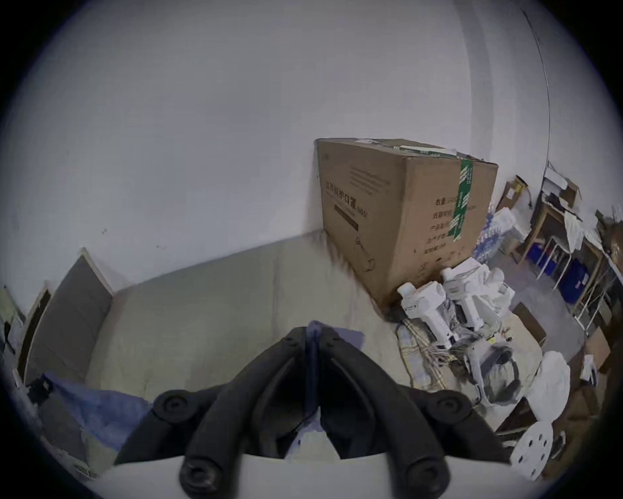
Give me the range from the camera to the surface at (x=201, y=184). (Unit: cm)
75.0 cm
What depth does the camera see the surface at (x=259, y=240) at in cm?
100.5 cm
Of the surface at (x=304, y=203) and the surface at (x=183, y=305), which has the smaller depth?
The surface at (x=183, y=305)
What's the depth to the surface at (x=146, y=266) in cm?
83.8 cm
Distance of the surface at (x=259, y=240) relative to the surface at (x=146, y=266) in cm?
72.6 cm
